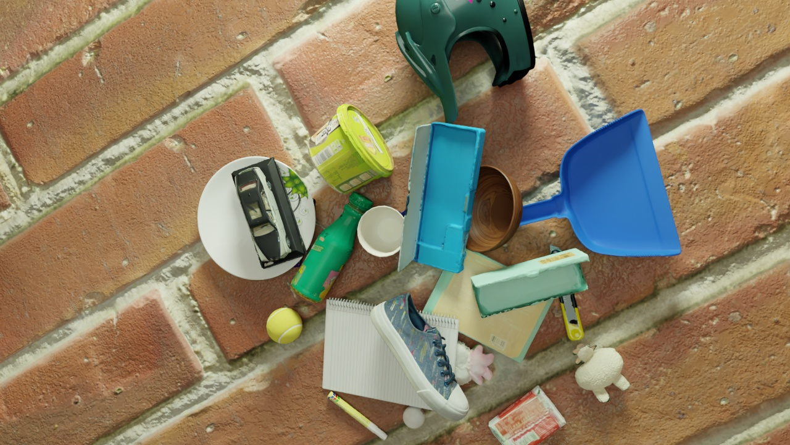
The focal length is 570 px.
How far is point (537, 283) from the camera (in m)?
0.889
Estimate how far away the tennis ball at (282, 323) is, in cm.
104.4
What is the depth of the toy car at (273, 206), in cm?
101.2
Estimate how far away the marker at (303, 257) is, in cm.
106.0
